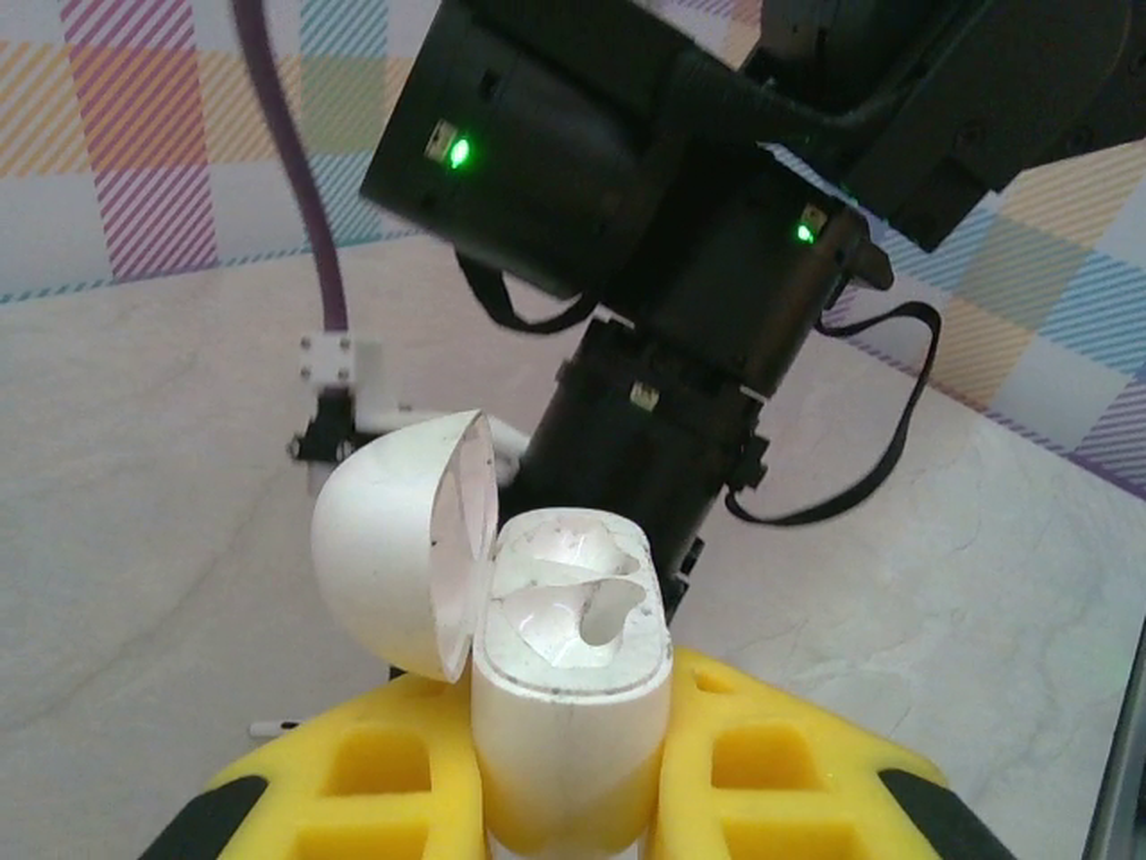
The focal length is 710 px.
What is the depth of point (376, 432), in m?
0.213
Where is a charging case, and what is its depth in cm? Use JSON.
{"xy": [570, 672], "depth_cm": 6.3}
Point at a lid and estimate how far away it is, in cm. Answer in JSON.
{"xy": [401, 540], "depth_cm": 6.4}
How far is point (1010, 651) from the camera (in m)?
0.432
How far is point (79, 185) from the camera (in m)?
0.530
